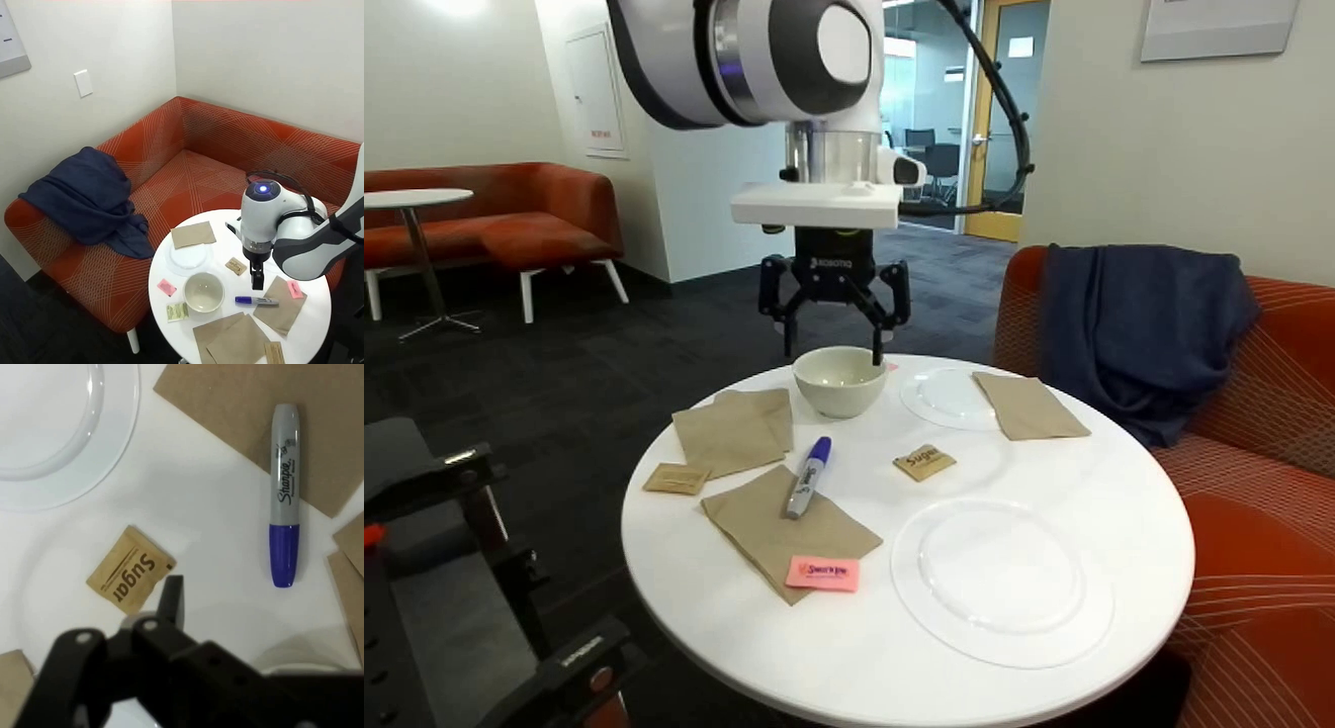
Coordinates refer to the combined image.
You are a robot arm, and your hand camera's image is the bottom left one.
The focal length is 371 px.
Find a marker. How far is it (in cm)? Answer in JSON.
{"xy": [284, 489], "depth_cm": 27.3}
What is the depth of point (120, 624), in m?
0.313
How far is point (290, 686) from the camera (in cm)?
8.6
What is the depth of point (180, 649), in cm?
9.8
